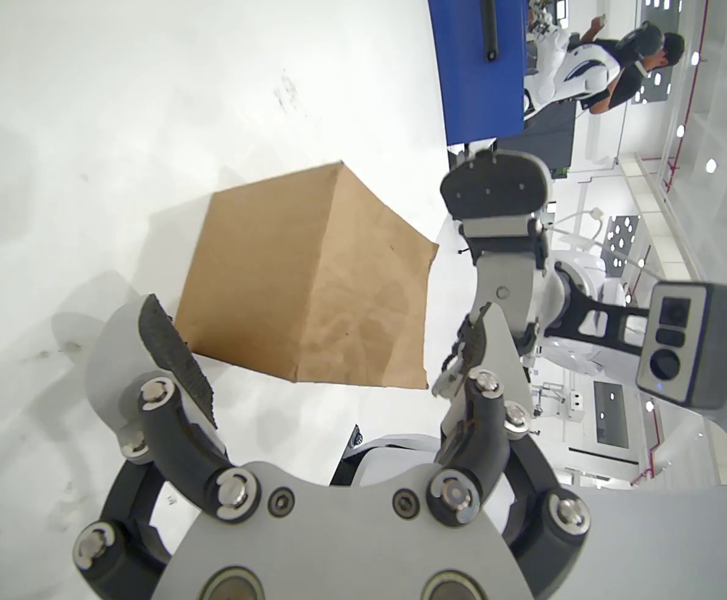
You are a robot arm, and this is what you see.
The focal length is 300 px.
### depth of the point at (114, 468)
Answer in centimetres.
11.1 cm or so.

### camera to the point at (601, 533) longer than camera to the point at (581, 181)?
no

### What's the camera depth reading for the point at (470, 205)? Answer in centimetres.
Roughly 17.7 cm.

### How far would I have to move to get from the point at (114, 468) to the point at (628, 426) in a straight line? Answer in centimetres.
750.9 cm

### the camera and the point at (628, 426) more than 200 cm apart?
yes

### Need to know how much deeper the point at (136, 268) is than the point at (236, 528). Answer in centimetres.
It's 6.3 cm farther away.

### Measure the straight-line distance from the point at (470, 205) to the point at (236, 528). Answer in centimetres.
18.2 cm or so.

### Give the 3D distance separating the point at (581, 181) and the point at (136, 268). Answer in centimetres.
About 751.8 cm.

